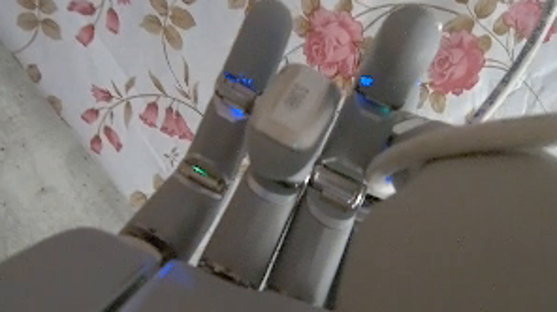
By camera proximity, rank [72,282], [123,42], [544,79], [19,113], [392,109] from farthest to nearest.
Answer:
1. [19,113]
2. [123,42]
3. [544,79]
4. [392,109]
5. [72,282]

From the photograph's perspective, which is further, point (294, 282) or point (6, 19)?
point (6, 19)

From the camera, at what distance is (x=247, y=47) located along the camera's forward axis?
122 mm

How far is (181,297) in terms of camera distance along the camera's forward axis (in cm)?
7.2

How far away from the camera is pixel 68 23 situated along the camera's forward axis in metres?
0.43

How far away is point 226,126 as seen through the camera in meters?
0.12

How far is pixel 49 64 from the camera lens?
44.6cm

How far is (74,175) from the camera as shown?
0.56 m

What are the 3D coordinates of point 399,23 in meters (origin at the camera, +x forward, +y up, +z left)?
(0.107, 0.030, -0.031)

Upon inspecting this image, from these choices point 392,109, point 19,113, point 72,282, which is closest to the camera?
point 72,282

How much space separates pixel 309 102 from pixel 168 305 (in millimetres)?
48

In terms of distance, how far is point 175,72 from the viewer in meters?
0.43

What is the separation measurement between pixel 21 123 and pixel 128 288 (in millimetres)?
531

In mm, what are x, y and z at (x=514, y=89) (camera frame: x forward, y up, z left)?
(356, 53, -205)

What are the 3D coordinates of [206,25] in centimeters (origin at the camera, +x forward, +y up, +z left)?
(40.5, 11.0, 6.5)

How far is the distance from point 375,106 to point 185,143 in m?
0.37

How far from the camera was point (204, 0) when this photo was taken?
0.40m

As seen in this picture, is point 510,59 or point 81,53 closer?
point 510,59

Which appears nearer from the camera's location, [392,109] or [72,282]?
[72,282]

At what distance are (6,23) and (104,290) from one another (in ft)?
1.50

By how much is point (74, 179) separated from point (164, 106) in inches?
7.88

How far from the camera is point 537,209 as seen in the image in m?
0.06

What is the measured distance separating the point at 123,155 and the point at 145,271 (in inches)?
16.28
